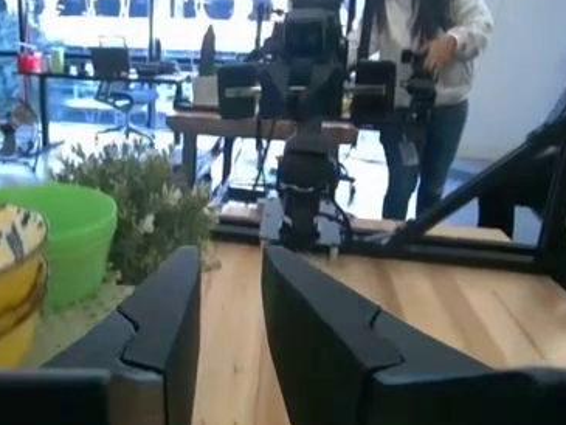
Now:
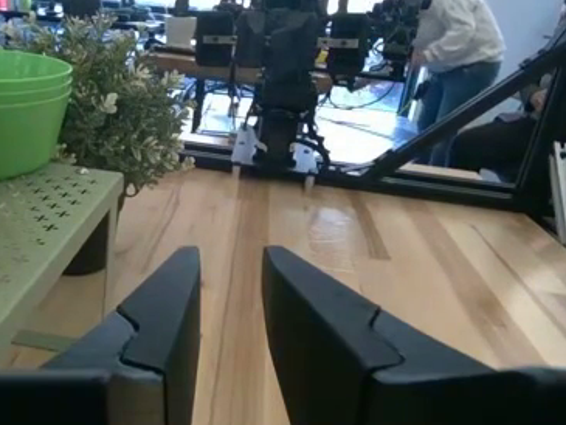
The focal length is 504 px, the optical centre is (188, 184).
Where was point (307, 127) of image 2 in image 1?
[330, 201]
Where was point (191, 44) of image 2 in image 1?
[215, 102]
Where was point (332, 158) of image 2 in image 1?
[355, 226]
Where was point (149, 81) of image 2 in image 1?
[181, 198]
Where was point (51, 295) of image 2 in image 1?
hidden
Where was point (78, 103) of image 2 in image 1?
[121, 224]
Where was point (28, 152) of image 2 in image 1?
[84, 281]
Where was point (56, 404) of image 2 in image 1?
on the gripper
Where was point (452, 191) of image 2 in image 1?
[473, 254]
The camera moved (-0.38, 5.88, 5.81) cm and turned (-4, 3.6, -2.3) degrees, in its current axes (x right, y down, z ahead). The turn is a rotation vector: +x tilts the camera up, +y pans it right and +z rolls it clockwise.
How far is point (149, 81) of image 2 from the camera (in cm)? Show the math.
In image 1: (181, 198)
Lens distortion: small
Corrected for the turn = (181, 198) rotated by (4, -3.6, 2.3) degrees = (149, 162)
Shift in y = 162 - 81 = 81 px
Pixels from centre = 162 - 184 = -22 px
Depth = (focal length × move down - pixels from centre × move ahead) / shift = (504 × 5.88 - (-22) × 5.81) / 81 = (2963.52 - (-127.82)) / 81 = 3091.34 / 81 = 38.2 cm
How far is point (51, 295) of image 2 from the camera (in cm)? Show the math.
In image 1: hidden, so can't triangulate
Estimated depth ≈ 41.5 cm
